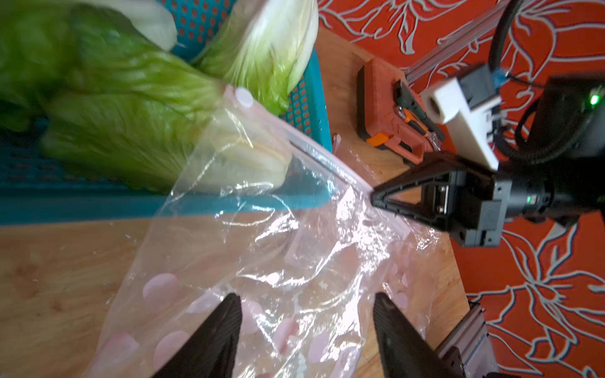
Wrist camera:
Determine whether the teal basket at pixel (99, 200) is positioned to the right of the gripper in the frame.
nope
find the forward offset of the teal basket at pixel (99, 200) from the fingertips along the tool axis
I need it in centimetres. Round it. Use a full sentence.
Looking down the gripper's axis, the fingertips are behind the teal basket at pixel (99, 200) by 5 cm.
